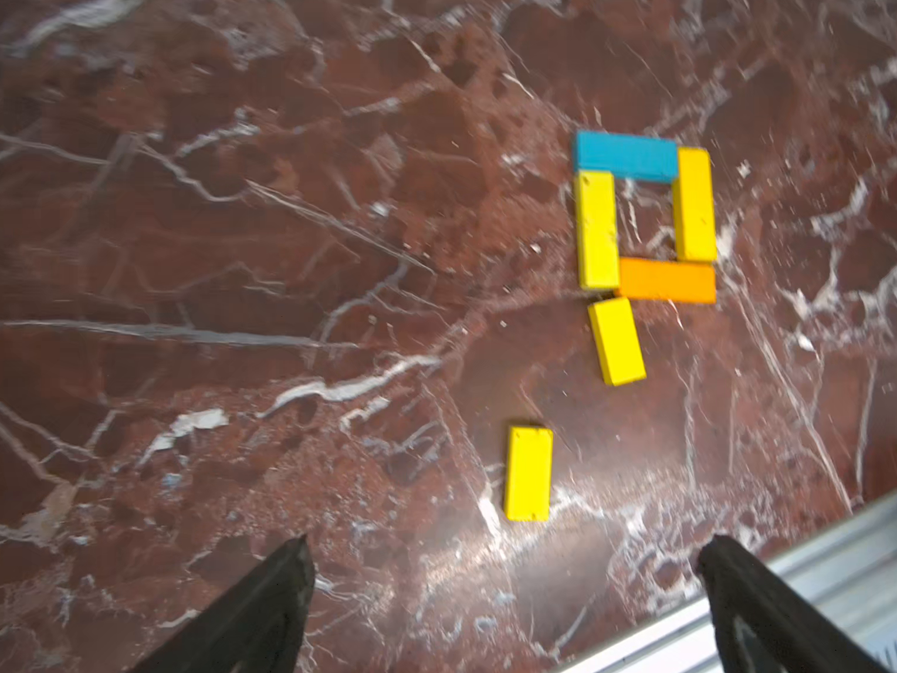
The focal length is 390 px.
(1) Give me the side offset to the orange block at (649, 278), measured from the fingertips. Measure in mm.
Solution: 116 millimeters right.
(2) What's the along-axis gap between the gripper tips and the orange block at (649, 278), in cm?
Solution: 24.5 centimeters.
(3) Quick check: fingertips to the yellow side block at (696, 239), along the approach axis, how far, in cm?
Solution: 27.0 centimeters.
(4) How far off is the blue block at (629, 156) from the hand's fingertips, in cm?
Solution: 31.9 centimeters.
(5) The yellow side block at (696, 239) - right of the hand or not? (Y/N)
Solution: Y.
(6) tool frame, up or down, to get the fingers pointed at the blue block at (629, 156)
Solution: Up.
